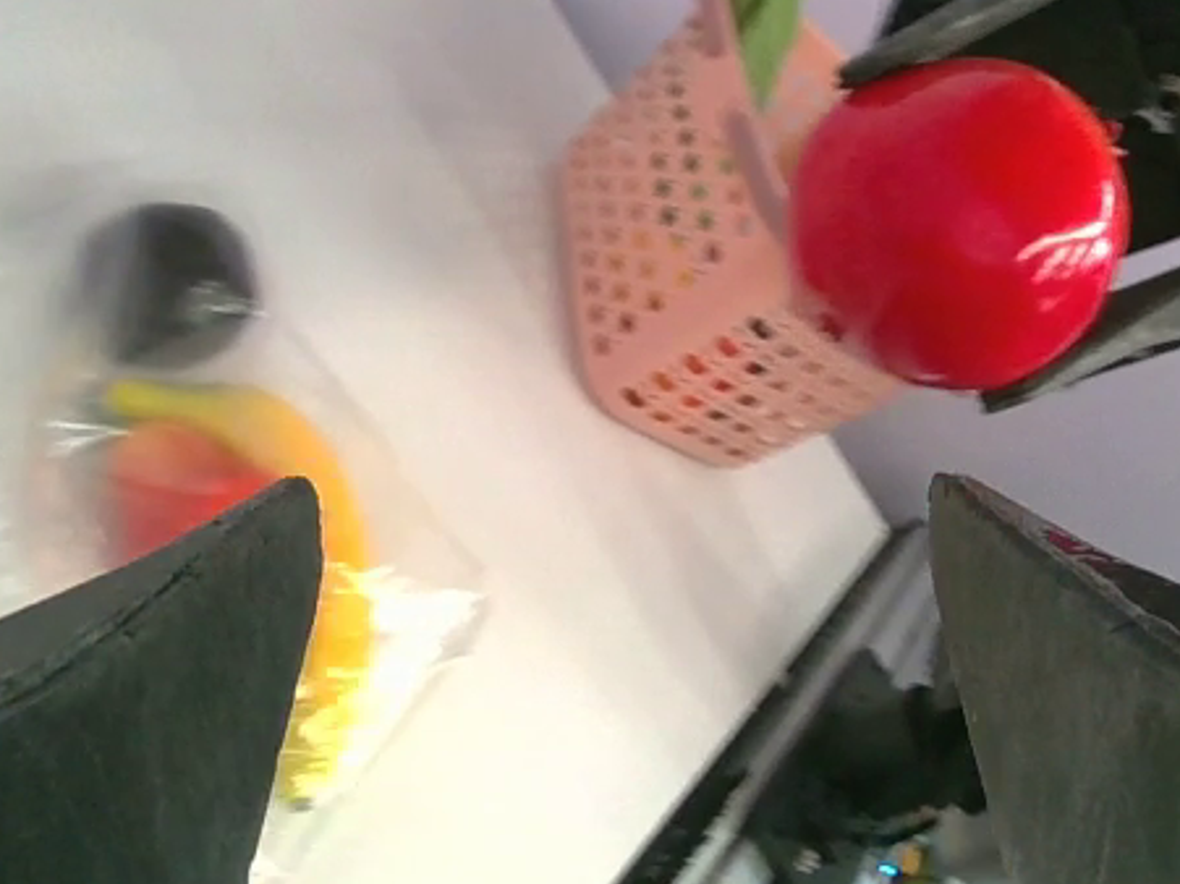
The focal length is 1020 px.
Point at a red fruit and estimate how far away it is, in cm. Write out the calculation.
Position in the image: (958, 210)
Opposite edges: (791, 223), (1126, 223)
Apparent span = 1126 - 791 = 335 px
Real span ≈ 7.2 cm
Distance = focal length · real span / apparent span = 1020 · 7.2 / 335 = 21.9 cm
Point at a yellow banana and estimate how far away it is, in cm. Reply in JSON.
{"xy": [249, 419], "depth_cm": 38.3}
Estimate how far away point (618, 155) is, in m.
0.63
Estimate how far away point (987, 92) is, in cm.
21.7
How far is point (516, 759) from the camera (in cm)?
42.7
